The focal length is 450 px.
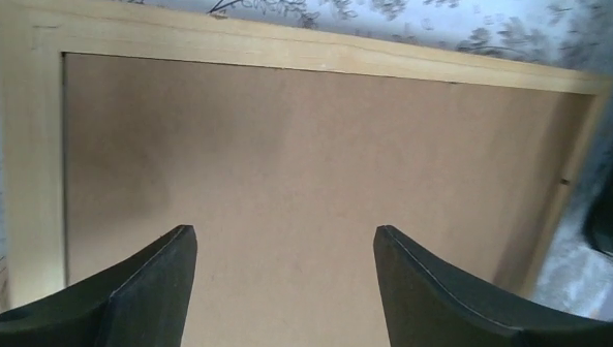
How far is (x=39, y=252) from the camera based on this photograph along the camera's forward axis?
14.0 centimetres

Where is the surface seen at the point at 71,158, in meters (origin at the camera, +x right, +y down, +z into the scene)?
(-0.075, -0.005, 0.140)

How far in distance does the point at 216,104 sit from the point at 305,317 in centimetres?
13.1

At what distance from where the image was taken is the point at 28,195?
132 millimetres

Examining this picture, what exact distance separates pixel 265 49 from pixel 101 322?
0.377 feet

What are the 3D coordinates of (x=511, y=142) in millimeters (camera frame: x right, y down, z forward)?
(137, -21, 302)

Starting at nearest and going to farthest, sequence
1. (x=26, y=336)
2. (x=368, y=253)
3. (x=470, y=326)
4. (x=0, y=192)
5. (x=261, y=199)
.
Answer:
1. (x=26, y=336)
2. (x=470, y=326)
3. (x=0, y=192)
4. (x=261, y=199)
5. (x=368, y=253)

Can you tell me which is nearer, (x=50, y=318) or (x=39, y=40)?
(x=50, y=318)

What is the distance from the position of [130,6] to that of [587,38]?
0.335 meters

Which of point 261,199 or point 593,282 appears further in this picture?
point 593,282

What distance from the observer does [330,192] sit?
216mm

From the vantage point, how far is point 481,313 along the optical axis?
2.93 inches

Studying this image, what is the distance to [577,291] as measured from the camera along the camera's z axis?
561 mm

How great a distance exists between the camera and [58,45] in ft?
0.401

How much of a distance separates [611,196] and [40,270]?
19.20 inches

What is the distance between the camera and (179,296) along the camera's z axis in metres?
0.124

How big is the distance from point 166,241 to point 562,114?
31.7 cm

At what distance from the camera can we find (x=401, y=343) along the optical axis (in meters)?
0.116

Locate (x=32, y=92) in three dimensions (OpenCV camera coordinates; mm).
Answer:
(-78, -23, 123)

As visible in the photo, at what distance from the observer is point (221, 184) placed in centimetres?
17.8

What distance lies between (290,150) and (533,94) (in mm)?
192

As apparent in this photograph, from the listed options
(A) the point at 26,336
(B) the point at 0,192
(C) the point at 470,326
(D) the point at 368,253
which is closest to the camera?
(A) the point at 26,336

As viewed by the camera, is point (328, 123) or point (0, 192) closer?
point (0, 192)
